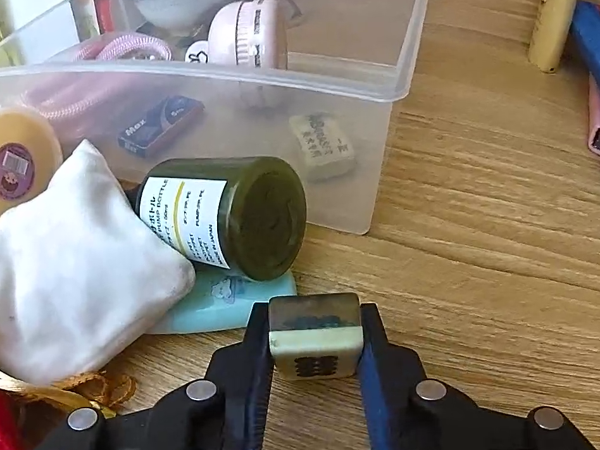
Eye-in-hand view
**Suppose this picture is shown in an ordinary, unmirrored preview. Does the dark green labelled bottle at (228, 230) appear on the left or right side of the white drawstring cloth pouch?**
right

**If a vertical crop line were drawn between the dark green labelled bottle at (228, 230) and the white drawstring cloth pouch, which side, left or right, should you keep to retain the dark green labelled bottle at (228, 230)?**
right

